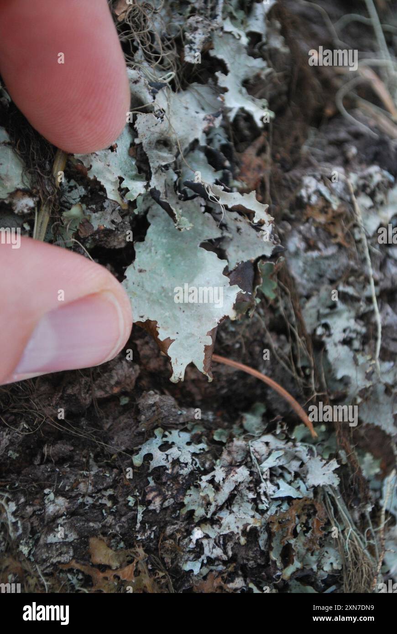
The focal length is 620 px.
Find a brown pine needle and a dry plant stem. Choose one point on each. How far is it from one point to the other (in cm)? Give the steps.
Brown pine needle: pixel (272, 385), depth: about 8.6 cm
Dry plant stem: pixel (369, 271), depth: about 8.8 cm
Offset across the image: about 2.1 cm
Depth offset = 8.8 - 8.6 = 0.2 cm
Straight-line distance = sqrt(offset across the image^2 + depth offset^2) = sqrt(2.1^2 + 0.2^2) = 2.1 cm
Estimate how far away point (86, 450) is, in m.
0.078
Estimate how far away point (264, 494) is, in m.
0.077
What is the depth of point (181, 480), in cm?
7.7
